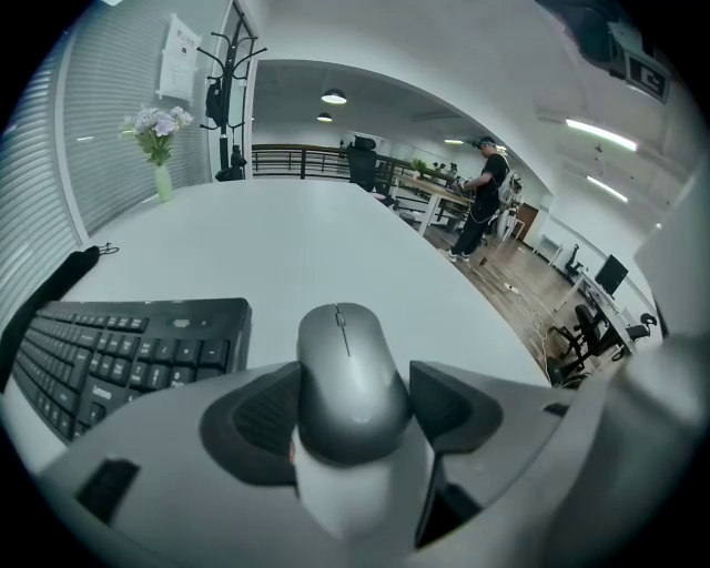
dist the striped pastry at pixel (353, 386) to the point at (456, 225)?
This image doesn't seem to have a striped pastry in it.
the depth at the point at (469, 234)?
Depth: 1766 millimeters.
Please report the distance between the lens and the point at (423, 396).
Around 72 millimeters.
Is there a mouse in view?
yes
